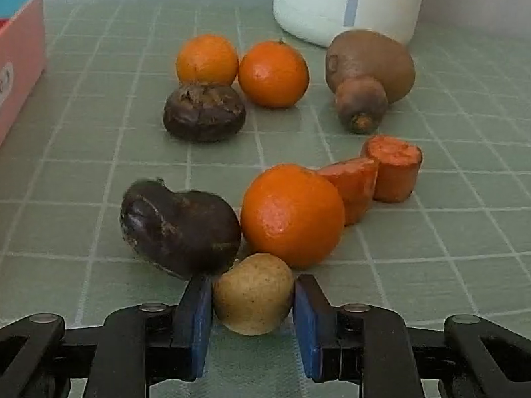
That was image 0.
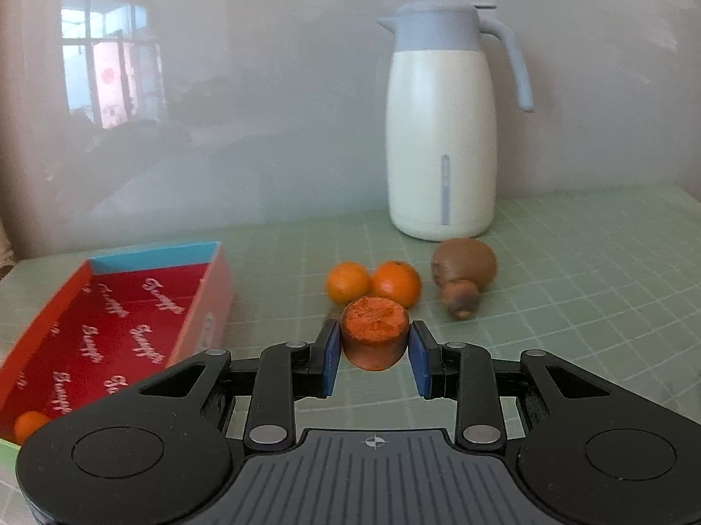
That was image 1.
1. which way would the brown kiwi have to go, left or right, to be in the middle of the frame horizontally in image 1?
left
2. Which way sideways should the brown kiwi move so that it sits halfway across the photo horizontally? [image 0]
left
